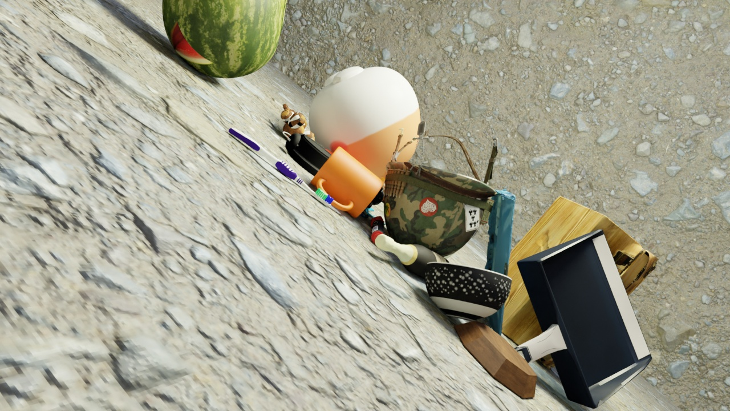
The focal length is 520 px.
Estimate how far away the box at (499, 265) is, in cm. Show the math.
Edge pixels: (503, 190), (491, 328)
True size ≈ 23.7 cm
Apparent size = √((503 − 491)² + (328 − 190)²) = 139 px
Depth = focal length × true size ÷ apparent size = 520 × 23.7 ÷ 139 = 88.7 cm
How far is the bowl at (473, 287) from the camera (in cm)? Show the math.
Edge pixels: (424, 279), (509, 293)
True size ≈ 12.1 cm
Apparent size = √((509 − 424)² + (293 − 279)²) = 86 px
Depth = focal length × true size ÷ apparent size = 520 × 12.1 ÷ 86 = 73.2 cm
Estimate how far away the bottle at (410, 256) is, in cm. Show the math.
Edge pixels: (373, 239), (446, 262)
True size ≈ 11.7 cm
Apparent size = √((446 − 373)² + (262 − 239)²) = 77 px
Depth = focal length × true size ÷ apparent size = 520 × 11.7 ÷ 77 = 79.0 cm
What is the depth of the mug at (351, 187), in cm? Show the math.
Edge pixels: (322, 165), (370, 204)
True size ≈ 10.1 cm
Apparent size = √((370 − 322)² + (204 − 165)²) = 62 px
Depth = focal length × true size ÷ apparent size = 520 × 10.1 ÷ 62 = 84.7 cm
